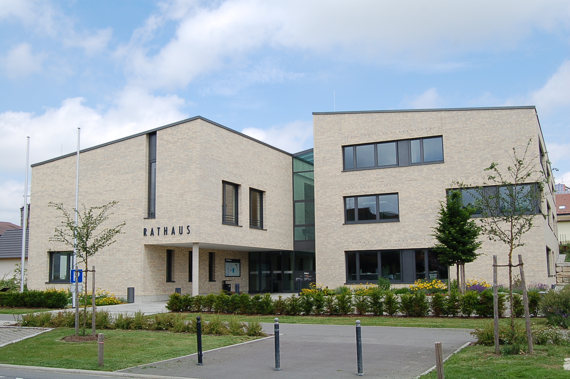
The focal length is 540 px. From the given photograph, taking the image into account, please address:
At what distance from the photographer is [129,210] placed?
28.7m

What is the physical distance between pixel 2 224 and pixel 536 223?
6398 centimetres

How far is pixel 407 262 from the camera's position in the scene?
28.9 m

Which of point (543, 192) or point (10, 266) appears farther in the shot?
point (10, 266)

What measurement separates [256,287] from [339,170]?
10.4 metres

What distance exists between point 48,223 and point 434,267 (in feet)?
72.4

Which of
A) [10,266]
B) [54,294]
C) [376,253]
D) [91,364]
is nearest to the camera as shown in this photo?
[91,364]

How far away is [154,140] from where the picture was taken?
2895 centimetres

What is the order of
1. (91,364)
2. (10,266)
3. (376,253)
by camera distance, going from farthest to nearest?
1. (10,266)
2. (376,253)
3. (91,364)

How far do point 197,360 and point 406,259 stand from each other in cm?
1957

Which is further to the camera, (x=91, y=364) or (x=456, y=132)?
(x=456, y=132)

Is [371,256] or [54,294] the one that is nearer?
[54,294]

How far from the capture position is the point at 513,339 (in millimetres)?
10969

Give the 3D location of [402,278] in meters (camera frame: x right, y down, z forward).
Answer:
(6.28, 4.76, 28.80)

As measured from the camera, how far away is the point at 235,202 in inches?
1171

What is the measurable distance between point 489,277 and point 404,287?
426cm

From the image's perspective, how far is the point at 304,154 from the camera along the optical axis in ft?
114

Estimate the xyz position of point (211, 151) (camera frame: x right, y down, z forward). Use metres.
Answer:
(-3.79, -1.96, 27.62)

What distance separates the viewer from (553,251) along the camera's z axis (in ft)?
111

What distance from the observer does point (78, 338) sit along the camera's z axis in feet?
48.2

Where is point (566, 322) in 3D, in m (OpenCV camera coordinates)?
(7.47, 3.53, 14.28)

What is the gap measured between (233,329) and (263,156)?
1798cm

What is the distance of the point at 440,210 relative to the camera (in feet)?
92.5
